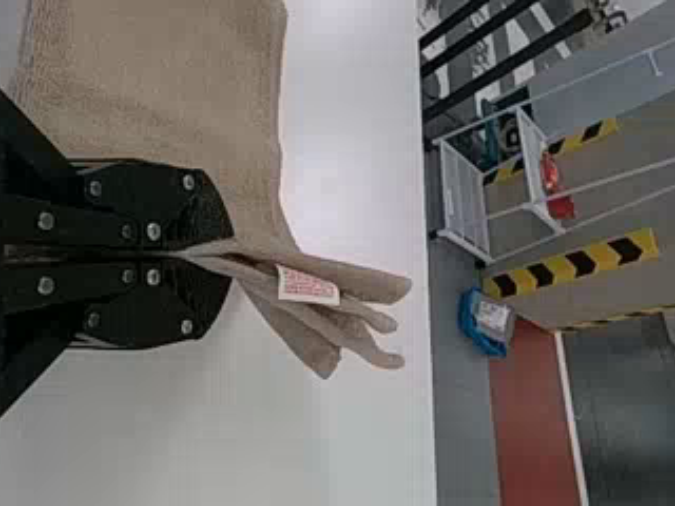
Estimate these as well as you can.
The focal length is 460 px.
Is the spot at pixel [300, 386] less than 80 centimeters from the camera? yes
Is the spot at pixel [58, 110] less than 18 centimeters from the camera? no
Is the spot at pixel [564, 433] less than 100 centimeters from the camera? no
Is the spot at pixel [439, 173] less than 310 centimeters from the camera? yes
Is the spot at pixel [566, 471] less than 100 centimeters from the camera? no
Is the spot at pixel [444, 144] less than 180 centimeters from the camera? no
